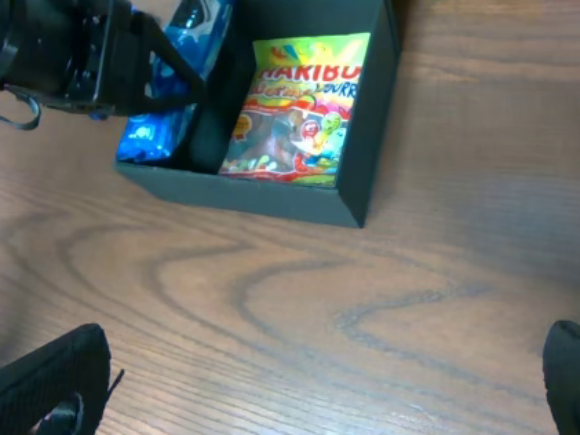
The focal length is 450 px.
Shift the hand to face the blue MILK packet: how much over and up or down? Round it.
10 centimeters to the left; 5 centimeters up.
how far forward must the claw go to be level with the blue MILK packet
Round it.
30 centimeters.
